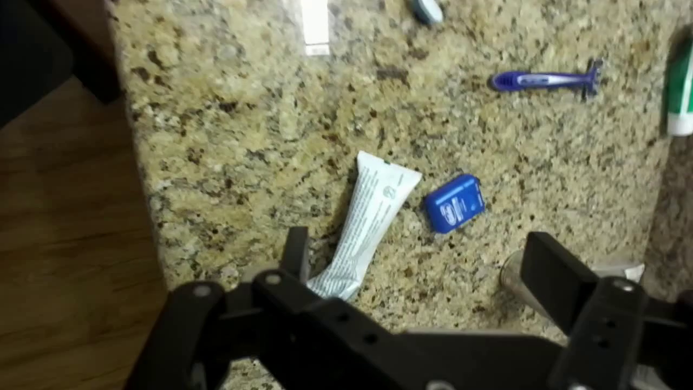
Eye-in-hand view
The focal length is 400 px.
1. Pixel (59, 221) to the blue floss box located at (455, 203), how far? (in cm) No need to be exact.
112
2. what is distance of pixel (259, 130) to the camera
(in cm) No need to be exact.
29
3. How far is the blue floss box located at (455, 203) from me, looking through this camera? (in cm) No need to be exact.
36
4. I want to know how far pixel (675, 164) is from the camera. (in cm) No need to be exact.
48
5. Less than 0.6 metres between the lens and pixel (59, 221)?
no
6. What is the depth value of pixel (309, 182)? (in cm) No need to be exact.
31
